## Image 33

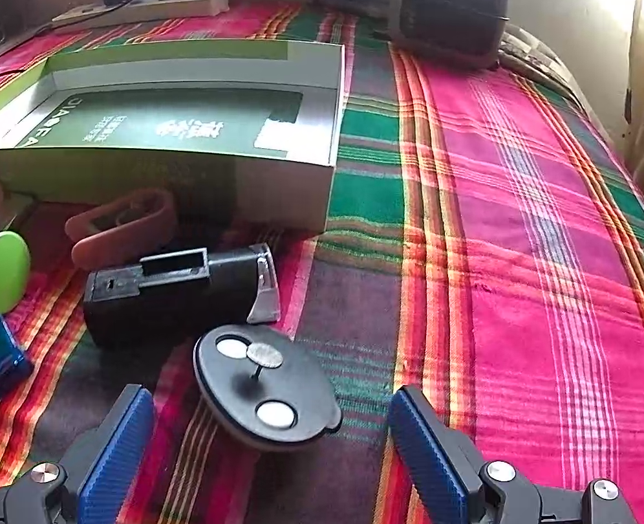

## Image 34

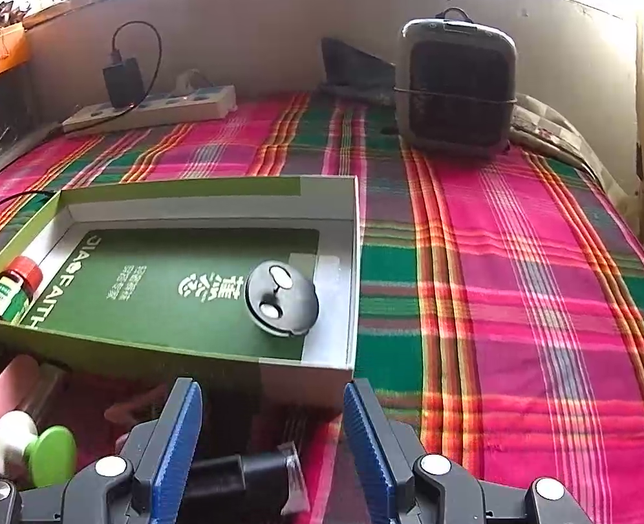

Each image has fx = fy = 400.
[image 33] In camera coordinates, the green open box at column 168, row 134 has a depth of 21cm.
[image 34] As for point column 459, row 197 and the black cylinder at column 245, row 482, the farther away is point column 459, row 197.
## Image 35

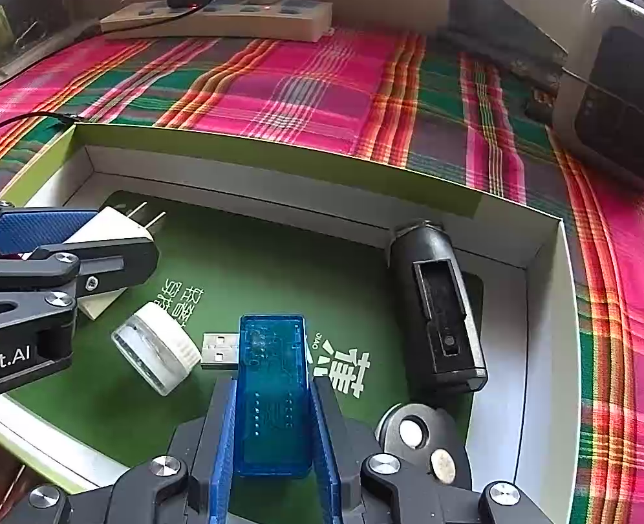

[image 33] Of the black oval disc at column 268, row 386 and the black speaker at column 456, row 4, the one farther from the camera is the black speaker.
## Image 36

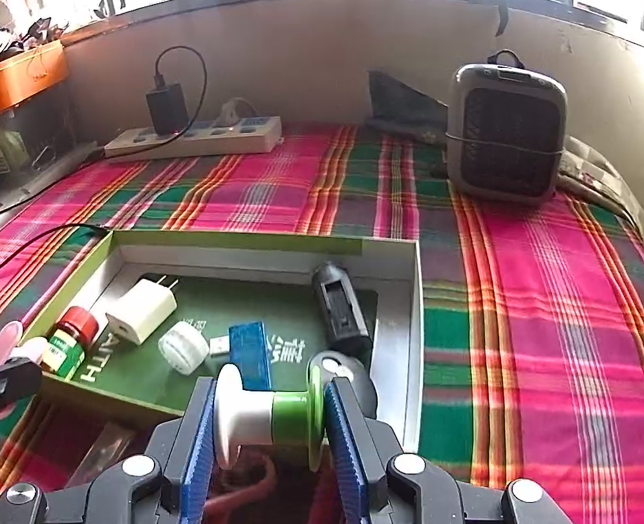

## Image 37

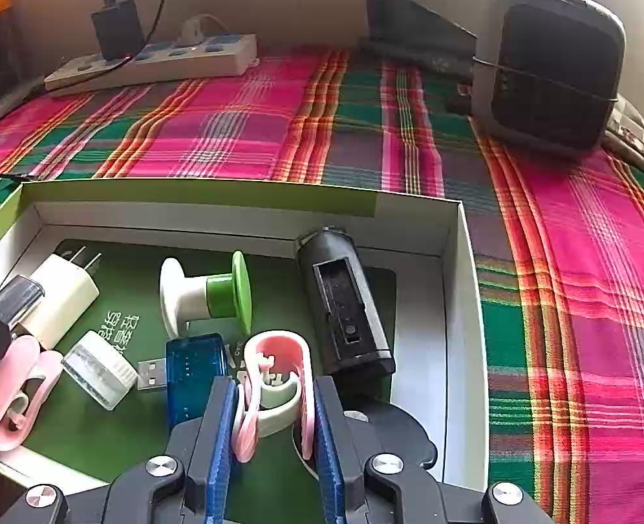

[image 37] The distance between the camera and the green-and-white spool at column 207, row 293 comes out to 14cm.
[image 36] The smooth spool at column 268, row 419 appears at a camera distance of 11cm.
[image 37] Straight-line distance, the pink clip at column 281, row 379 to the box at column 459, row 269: 8cm.
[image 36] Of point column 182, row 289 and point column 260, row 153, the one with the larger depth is point column 260, row 153.
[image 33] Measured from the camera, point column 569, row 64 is 47cm away.
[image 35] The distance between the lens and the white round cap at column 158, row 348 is 11cm.
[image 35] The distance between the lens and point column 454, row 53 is 35cm.
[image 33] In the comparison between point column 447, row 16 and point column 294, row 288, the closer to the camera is point column 294, row 288.
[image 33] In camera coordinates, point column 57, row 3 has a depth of 47cm.
